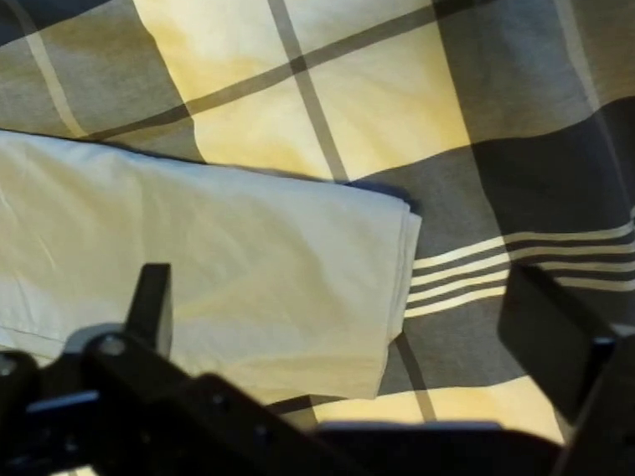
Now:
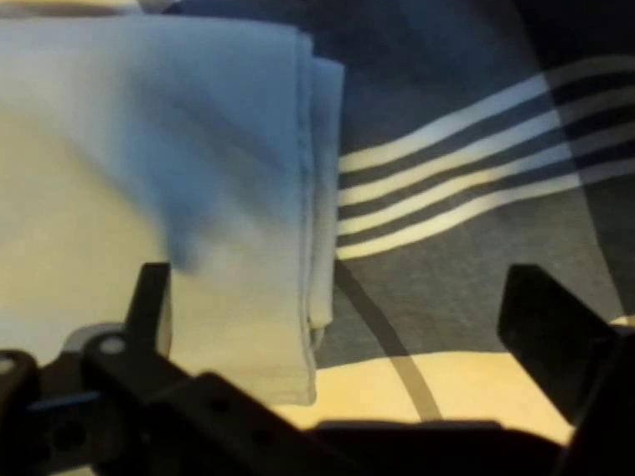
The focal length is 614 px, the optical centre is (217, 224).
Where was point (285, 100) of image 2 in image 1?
[395, 228]
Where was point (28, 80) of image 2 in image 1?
[278, 203]
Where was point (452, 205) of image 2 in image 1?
[459, 293]
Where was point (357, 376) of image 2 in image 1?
[395, 400]
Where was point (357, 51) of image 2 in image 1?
[425, 214]
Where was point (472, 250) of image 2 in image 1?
[467, 320]
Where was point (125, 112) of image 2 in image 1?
[321, 223]
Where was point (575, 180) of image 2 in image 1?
hidden
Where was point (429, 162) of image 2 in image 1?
[450, 270]
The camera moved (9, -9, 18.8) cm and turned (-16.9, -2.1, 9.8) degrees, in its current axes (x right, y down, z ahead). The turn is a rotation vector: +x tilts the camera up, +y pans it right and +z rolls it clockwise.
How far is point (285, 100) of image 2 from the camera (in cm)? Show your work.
In image 1: (395, 228)
Lens distortion: small
Without the rotation = (395, 228) rotated by (16.9, 2.1, -9.8) degrees = (411, 6)
Parallax in x = 411 - 285 = 126 px
Pixels from centre = 411 - 217 = 194 px
Depth = (focal length * move right - pixels from centre * move ahead) / parallax = (614 * 9 - 194 * 18.8) / 126 = (5526 - 3647.2) / 126 = 1878.8 / 126 = 14.9 cm
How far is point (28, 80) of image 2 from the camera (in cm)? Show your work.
In image 1: (278, 203)
Lens distortion: small
Without the rotation = (278, 203) rotated by (16.9, 2.1, -9.8) degrees = (284, 2)
Parallax in x = 284 - 28 = 256 px
Pixels from centre = 284 - 217 = 67 px
Depth = (focal length * move right - pixels from centre * move ahead) / parallax = (614 * 9 - 67 * 18.8) / 256 = (5526 - 1259.6) / 256 = 4266.4 / 256 = 16.7 cm
